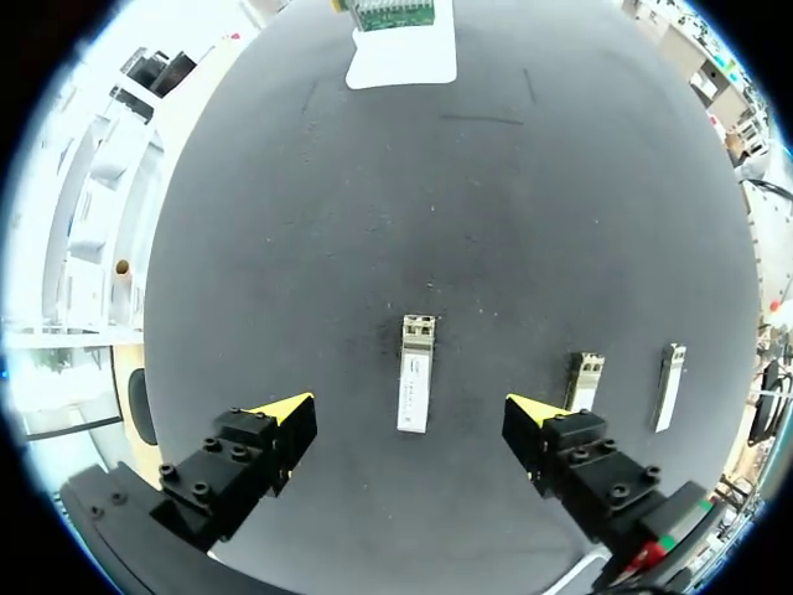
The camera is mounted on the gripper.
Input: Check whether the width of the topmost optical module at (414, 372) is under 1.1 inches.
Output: yes
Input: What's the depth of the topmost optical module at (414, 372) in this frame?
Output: The depth is 118 millimeters.
